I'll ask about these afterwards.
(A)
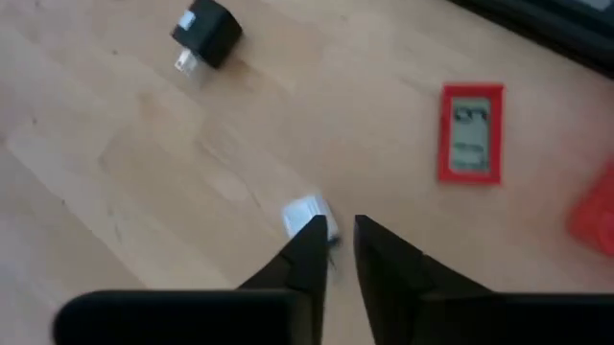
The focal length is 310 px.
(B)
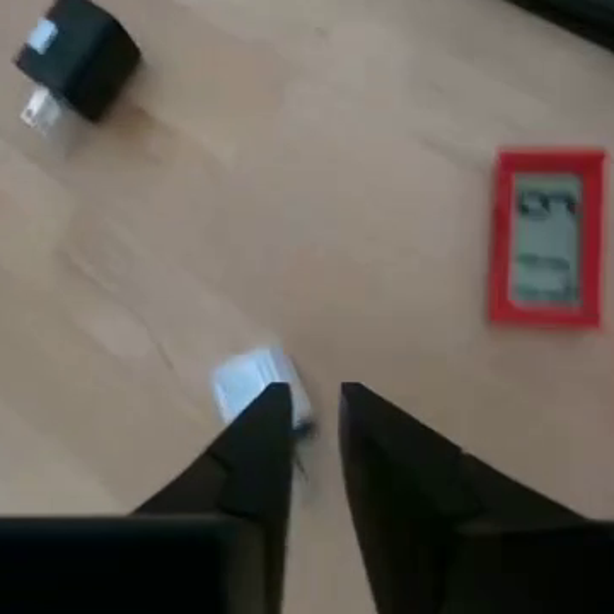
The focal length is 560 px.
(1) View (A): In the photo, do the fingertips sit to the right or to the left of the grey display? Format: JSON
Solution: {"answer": "left"}
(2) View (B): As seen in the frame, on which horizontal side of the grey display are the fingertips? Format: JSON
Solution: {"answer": "left"}
